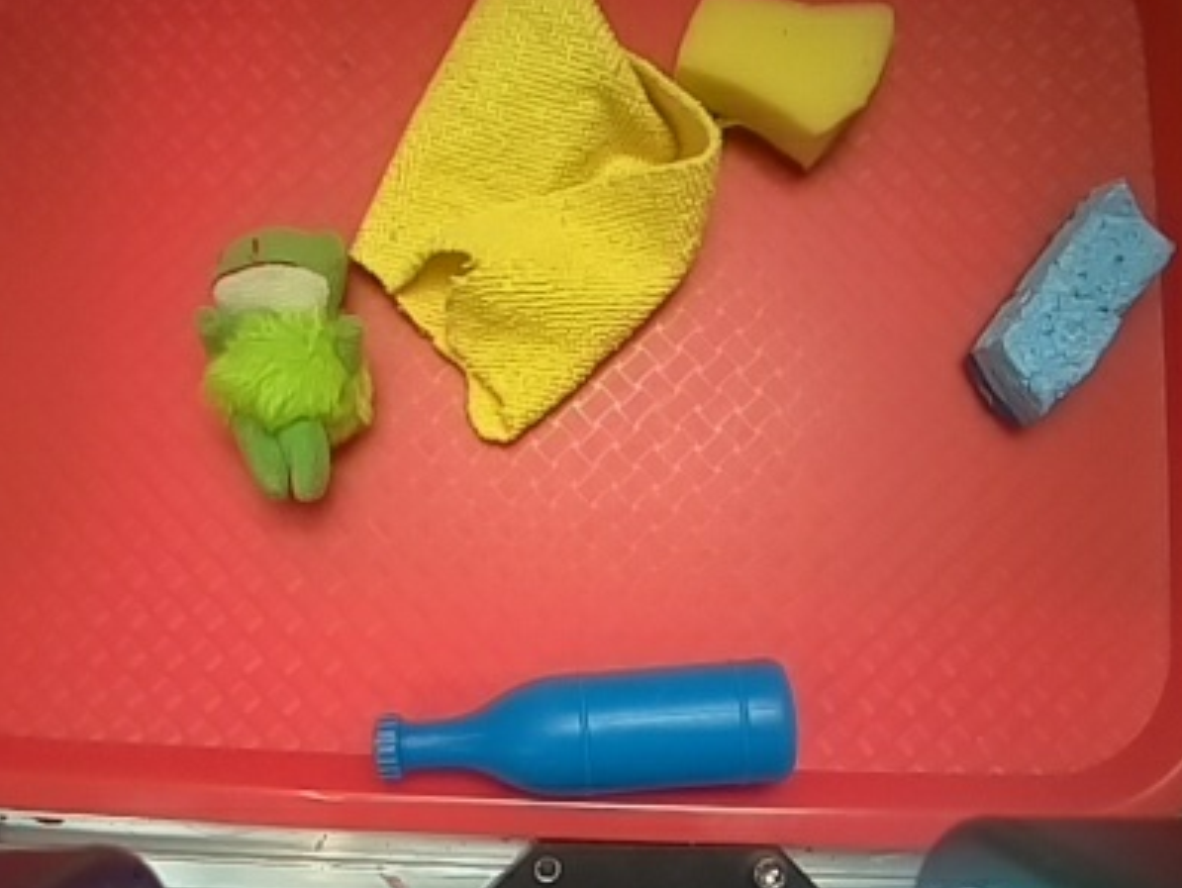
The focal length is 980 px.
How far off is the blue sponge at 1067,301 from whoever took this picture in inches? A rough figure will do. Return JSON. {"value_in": 10}
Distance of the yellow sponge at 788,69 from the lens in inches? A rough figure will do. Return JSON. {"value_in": 11}
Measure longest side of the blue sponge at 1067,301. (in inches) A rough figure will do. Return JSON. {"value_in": 3}
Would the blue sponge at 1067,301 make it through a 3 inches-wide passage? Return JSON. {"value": true}
